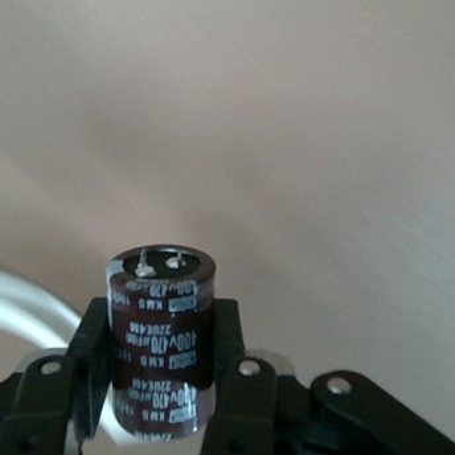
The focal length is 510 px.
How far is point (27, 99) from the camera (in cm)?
22.9
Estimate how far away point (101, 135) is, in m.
0.231
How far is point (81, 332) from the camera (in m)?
0.138
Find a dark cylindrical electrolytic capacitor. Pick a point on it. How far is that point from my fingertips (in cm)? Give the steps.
Where the fingertips would meet: pixel (162, 346), depth ≈ 16.4 cm
Dark cylindrical electrolytic capacitor: pixel (159, 285), depth ≈ 13.5 cm
Ahead = object depth − fingertip depth = 13.5 − 16.4 = -2.9 cm
Right of the fingertips ≈ 0.1 cm
Down from the fingertips ≈ -2.7 cm
Straight-line distance = √(ahead² + right² + down²) = √((-2.9)² + 0.1² + (-2.7)²) = 4.0 cm
